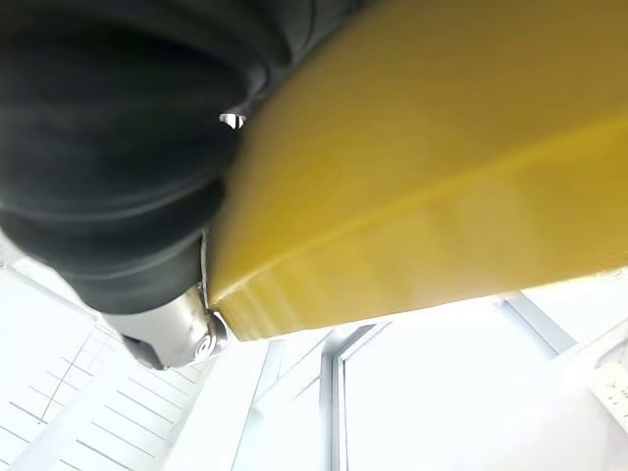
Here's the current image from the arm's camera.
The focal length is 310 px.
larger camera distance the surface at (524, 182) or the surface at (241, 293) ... surface at (241, 293)
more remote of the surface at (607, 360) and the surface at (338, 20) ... surface at (607, 360)
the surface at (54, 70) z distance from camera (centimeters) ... 4
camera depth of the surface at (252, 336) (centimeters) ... 9
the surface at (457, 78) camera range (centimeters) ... 4
